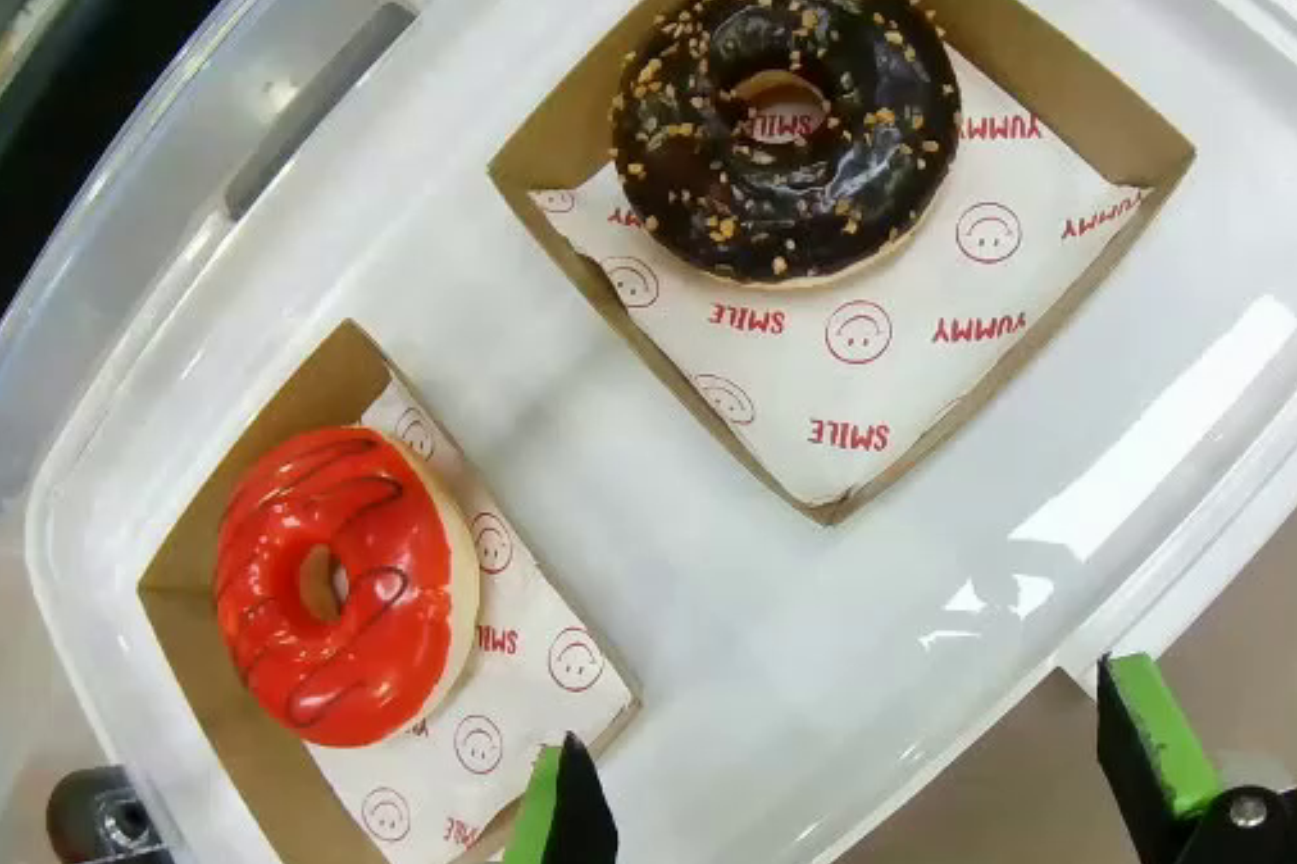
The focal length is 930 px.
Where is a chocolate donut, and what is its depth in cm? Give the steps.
Location: (747, 208)
Edges: (614, 138), (959, 107)
Size in the image = sqrt((959 - 614)**2 + (138 - 107)**2) = 346 px
Physical size ~ 9.5 cm
Distance from the camera = focal length * physical size / size in the image = 930 * 9.5 / 346 = 25.5 cm
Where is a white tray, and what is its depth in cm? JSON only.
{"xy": [816, 667], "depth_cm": 23.9}
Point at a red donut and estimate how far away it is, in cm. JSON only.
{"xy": [349, 680], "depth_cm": 24.3}
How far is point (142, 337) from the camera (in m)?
0.305
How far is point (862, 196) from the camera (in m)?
0.231
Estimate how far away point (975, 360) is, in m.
0.238
